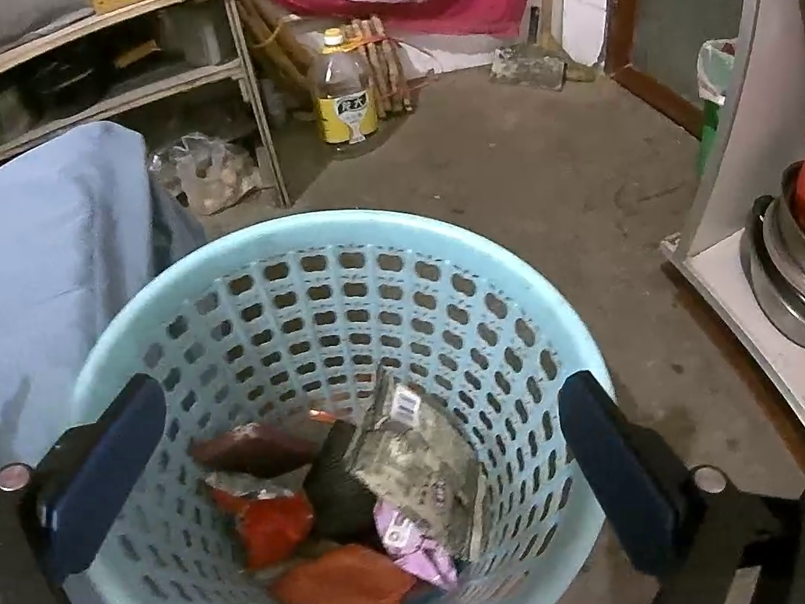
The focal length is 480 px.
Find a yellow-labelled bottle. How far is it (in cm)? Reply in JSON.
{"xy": [338, 76], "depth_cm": 114.5}
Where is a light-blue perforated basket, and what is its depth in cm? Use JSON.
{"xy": [281, 319], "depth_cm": 31.1}
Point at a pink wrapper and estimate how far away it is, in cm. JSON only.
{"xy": [411, 551], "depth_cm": 26.2}
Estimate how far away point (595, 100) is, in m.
1.350
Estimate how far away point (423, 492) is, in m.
0.260
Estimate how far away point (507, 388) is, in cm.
26.7
